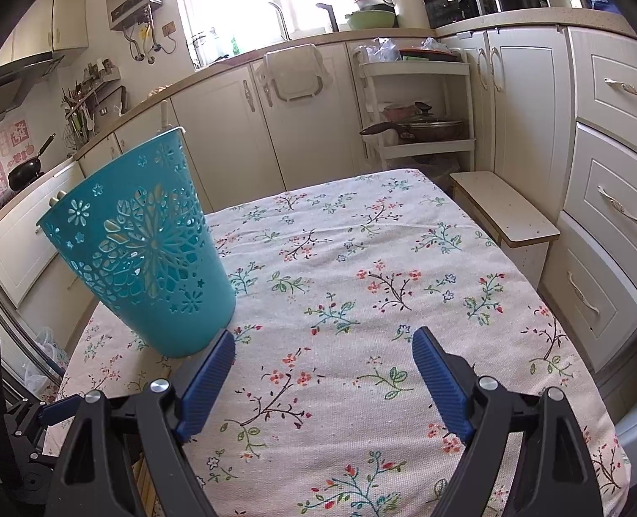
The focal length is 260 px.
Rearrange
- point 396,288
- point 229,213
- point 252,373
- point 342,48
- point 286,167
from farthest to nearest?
point 286,167 → point 342,48 → point 229,213 → point 396,288 → point 252,373

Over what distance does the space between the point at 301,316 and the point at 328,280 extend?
4.1cm

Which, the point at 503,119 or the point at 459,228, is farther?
the point at 503,119

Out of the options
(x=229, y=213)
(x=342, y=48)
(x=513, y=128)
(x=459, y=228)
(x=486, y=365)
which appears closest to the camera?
(x=486, y=365)

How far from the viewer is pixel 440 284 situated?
186 millimetres

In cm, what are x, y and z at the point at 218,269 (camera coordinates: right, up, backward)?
(-8.1, -0.9, -19.8)

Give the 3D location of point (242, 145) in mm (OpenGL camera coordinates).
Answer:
(-312, 463, -965)

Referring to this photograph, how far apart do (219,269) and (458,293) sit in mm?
188

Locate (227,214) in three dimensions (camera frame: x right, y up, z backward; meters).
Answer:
(-0.139, 0.067, -0.376)

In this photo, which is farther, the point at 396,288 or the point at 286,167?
the point at 286,167

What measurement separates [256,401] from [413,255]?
0.567ft

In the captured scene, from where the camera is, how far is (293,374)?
0.159 meters

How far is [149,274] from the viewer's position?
139 mm

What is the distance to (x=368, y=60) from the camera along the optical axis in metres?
0.581

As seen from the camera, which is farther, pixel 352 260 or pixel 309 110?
pixel 309 110

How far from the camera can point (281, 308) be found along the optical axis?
209mm

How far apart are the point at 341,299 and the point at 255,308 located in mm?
74

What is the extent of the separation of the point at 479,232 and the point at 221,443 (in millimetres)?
275

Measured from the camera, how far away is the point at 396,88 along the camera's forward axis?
2.566 ft

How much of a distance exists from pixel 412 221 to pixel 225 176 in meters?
0.991

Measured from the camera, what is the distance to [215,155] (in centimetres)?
98.4

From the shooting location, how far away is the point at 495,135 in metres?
0.599

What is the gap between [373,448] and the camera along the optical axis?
0.351ft
